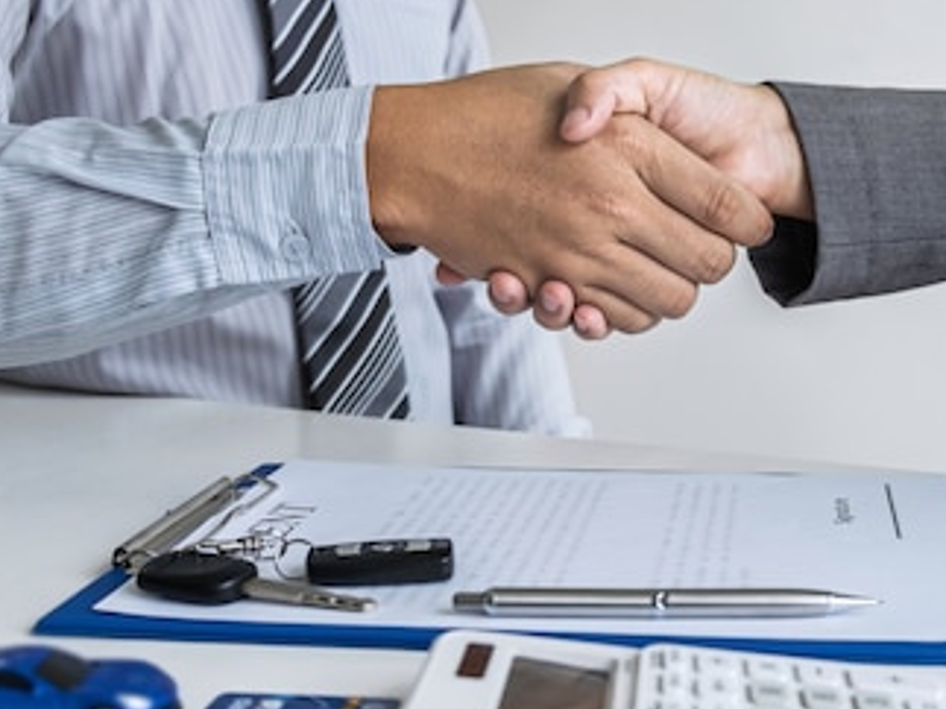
The span of the car key at [232, 584] along its longest direction is 78 mm.
The real-world width of the shirt cuff at [291, 188] is close to 67 mm.
When the shirt cuff at [291, 188] and the car key at [232, 584] are compared by distance to the camera, the closer is the car key.
The photo places the blue clipboard at [622, 634] at a depth of 718 mm.
